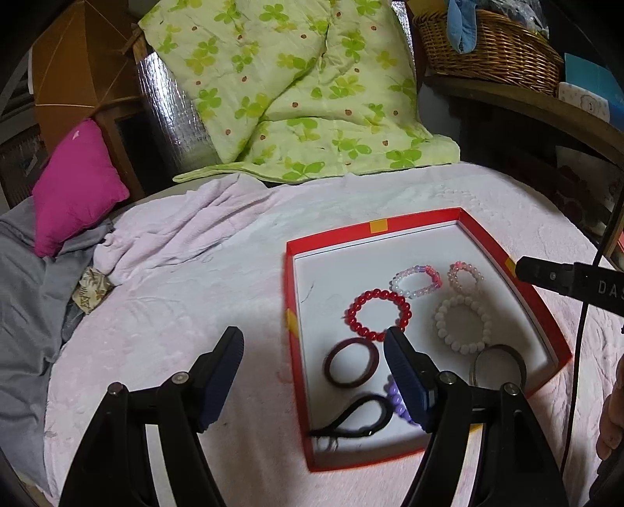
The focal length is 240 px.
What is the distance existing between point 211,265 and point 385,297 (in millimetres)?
285

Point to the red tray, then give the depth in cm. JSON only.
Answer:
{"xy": [290, 297], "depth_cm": 24.8}

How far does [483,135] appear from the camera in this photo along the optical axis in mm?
738

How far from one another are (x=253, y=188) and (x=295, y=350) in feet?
1.345

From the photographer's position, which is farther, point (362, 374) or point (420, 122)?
point (420, 122)

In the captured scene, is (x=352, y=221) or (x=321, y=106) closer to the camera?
(x=352, y=221)

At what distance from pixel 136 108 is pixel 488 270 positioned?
1125 millimetres

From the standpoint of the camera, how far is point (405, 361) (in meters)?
0.082

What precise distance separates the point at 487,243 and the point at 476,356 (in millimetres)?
160

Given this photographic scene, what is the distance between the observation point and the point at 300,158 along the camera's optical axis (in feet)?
2.007

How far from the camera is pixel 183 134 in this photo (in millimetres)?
739

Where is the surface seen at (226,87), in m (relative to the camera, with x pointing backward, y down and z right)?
(-0.599, -0.538, -0.271)

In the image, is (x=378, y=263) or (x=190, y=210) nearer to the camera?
(x=378, y=263)

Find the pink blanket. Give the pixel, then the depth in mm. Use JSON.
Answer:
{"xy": [202, 281], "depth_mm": 345}

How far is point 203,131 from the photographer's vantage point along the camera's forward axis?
72.4 centimetres

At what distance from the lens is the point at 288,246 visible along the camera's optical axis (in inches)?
12.16

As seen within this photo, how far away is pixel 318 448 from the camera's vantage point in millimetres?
139

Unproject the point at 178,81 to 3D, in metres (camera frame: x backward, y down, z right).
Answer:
(-0.572, -0.605, -0.456)

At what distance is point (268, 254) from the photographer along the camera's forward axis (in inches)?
14.16
